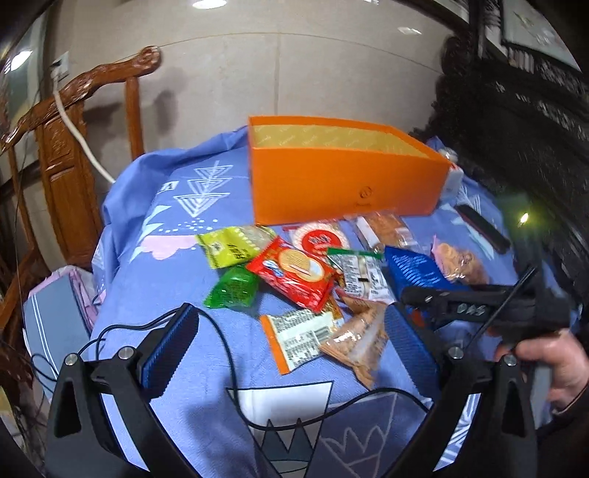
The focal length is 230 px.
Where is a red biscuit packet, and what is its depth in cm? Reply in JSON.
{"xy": [295, 273], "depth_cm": 21.1}
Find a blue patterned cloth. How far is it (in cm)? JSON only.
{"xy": [170, 196], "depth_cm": 37.8}
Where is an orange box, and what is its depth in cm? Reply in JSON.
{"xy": [313, 168], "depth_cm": 27.1}
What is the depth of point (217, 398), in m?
0.151
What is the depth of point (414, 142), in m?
0.389
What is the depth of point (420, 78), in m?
0.470
